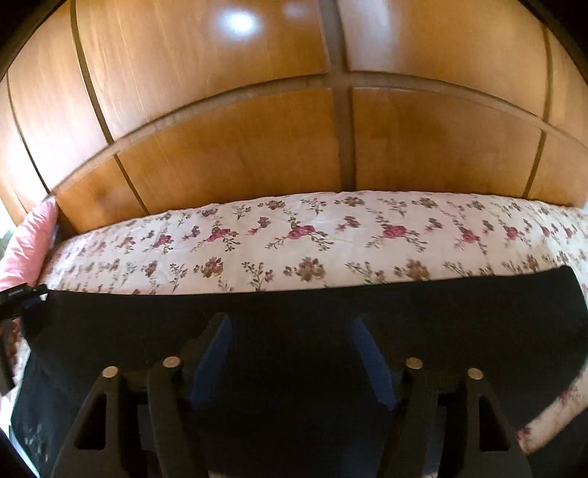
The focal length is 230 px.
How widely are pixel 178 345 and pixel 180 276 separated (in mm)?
109

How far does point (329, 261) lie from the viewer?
0.234 meters

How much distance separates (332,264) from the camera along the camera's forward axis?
231mm

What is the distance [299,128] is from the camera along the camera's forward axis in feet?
0.803

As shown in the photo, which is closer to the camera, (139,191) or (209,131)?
(209,131)

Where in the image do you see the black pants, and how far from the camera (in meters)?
(294,312), 0.181 meters

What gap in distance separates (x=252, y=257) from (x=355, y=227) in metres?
0.126

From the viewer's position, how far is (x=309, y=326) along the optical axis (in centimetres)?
17.1

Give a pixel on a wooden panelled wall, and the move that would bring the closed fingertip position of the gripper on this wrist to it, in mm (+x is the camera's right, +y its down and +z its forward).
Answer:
(294, 128), offset (3, -192, 117)

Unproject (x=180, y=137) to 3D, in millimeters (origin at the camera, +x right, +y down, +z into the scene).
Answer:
(-154, -167, 258)

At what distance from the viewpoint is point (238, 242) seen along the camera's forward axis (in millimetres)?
279

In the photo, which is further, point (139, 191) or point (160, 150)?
point (139, 191)

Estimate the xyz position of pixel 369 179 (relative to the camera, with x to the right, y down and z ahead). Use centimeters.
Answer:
(10.9, -10.6, 28.6)

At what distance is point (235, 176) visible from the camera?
30.4 cm

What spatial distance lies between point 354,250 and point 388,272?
45mm

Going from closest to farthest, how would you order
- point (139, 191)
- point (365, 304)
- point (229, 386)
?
point (229, 386)
point (365, 304)
point (139, 191)

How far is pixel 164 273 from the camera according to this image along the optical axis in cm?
26.9

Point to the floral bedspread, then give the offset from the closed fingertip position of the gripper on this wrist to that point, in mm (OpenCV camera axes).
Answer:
(294, 242), offset (3, -52, 132)

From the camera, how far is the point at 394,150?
0.809 ft
